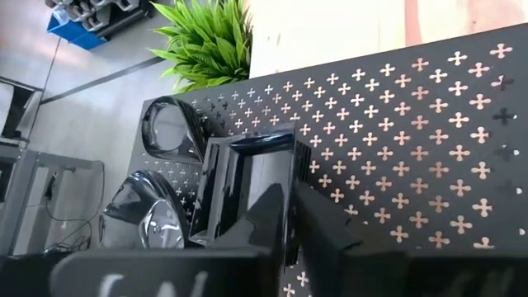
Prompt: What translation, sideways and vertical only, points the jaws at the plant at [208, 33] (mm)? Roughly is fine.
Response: Left 69 mm; up 76 mm.

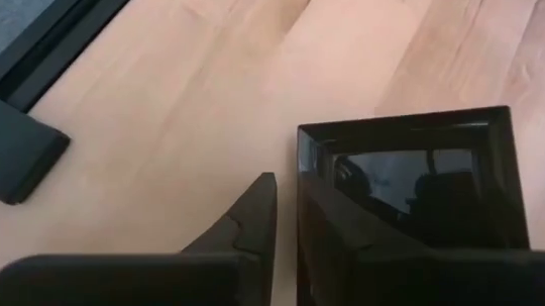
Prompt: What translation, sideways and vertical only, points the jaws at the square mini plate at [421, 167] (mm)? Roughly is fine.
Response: Right 41 mm; up 8 mm.

